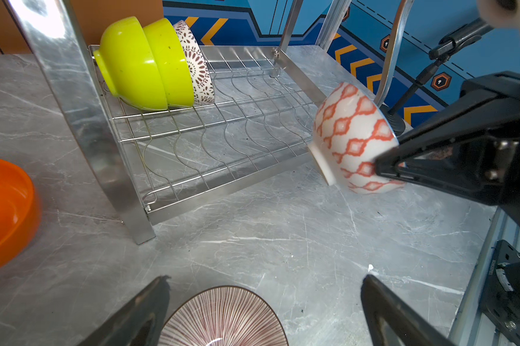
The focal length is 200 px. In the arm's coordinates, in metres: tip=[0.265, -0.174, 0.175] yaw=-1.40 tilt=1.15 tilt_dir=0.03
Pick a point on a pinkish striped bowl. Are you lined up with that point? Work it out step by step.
Pinkish striped bowl: at (224, 322)
Going straight down, the gripper lands at: (229, 313)
Error right in the image ≈ -0.002 m
Error up in the image ≈ -0.007 m
Image right, in the arm's axes = (cos(yaw), sin(yaw)) = (cos(-1.40), sin(-1.40)) = (0.170, -0.985)
Image up, in the arm's axes = (-sin(yaw), cos(yaw)) = (0.985, 0.170)
Move = error right · image right + error up · image up = -0.002 · (0.170, -0.985) + (-0.007) · (0.985, 0.170) = (-0.007, 0.001) m
Goal = tip + move = (0.265, -0.174) + (-0.007, 0.001) = (0.258, -0.173) m
Distance to move = √((-0.007)² + 0.001²) = 0.007 m
Lined up (within 0.02 m)? 0.007 < 0.02, so yes
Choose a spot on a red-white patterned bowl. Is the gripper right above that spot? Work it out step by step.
Red-white patterned bowl: at (354, 138)
Going straight down, the gripper lands at: (229, 313)
Error right in the image ≈ 0.073 m
Error up in the image ≈ 0.103 m
Image right, in the arm's axes = (cos(yaw), sin(yaw)) = (cos(-1.40), sin(-1.40)) = (0.170, -0.985)
Image up, in the arm's axes = (-sin(yaw), cos(yaw)) = (0.985, 0.170)
Move = error right · image right + error up · image up = 0.073 · (0.170, -0.985) + 0.103 · (0.985, 0.170) = (0.114, -0.054) m
Goal = tip + move = (0.265, -0.174) + (0.114, -0.054) = (0.379, -0.228) m
Distance to move = √(0.114² + (-0.054)²) = 0.126 m
Lined up (within 0.02 m)? 0.126 ≥ 0.02, so no
